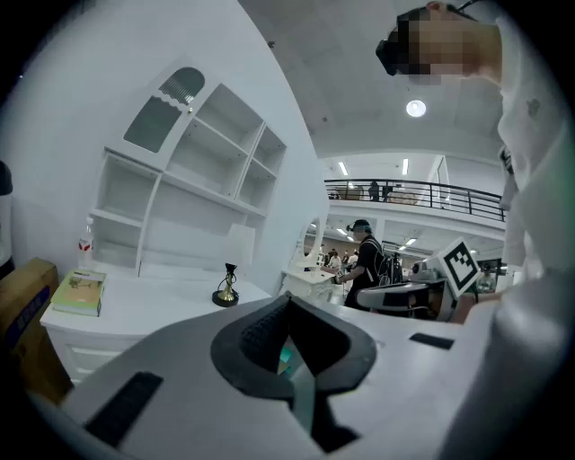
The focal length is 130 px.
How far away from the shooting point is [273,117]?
118.2 centimetres

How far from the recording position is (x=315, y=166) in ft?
6.692

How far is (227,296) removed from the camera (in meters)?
0.585

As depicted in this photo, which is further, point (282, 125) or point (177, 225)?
point (282, 125)

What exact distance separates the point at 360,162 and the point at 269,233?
5.620 m

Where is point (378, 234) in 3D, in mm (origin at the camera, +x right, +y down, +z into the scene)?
(2693, 142, 3576)

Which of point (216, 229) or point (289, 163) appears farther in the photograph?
point (289, 163)

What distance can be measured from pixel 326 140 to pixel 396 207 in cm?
379.7

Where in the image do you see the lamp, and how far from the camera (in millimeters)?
[230,269], 604 millimeters

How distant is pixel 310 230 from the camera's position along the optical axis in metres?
2.191

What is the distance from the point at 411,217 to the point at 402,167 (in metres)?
2.472

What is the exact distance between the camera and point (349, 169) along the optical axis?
211.10 inches

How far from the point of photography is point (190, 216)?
0.799 m

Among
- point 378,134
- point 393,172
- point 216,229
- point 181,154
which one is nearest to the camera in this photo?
point 181,154

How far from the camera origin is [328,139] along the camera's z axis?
4892 mm

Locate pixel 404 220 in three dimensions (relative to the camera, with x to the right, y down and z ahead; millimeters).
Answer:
(3386, -278, 3207)

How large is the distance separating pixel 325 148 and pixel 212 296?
627.5 centimetres

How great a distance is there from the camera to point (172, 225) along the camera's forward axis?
71.9 centimetres
